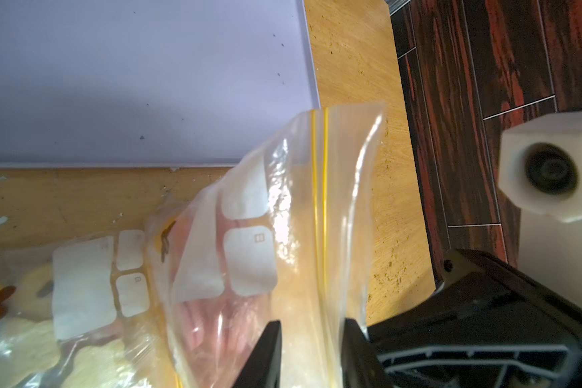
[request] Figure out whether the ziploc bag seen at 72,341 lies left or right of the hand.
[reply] Left
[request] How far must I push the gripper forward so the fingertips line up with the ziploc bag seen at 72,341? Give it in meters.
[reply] Approximately 0.021 m
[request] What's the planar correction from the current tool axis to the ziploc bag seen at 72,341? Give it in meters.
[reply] Left 0.137 m, down 0.038 m
